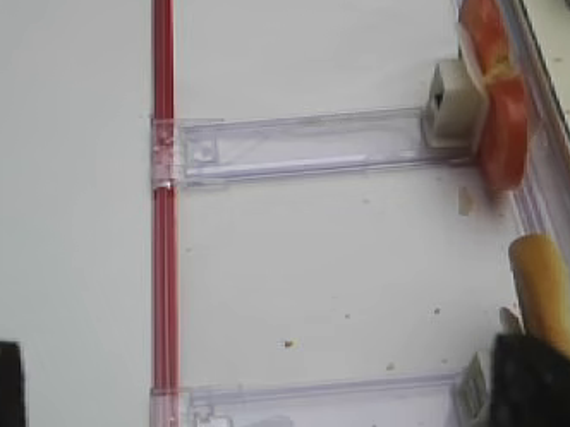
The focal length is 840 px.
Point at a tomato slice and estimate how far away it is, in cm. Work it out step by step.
Position in the image: (502, 146)
Edges: (501, 191), (505, 80)
Size in pixels = √((505 − 501)² + (191 − 80)²) = 111 px
Real size ≈ 4.7 cm
Distance from the camera = focal length × real size / size in pixels = 840 × 4.7 / 111 = 35.6 cm
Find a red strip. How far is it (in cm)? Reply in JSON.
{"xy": [167, 323], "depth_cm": 36.0}
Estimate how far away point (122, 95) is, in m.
0.431
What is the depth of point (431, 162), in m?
0.400
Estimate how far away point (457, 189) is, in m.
0.391
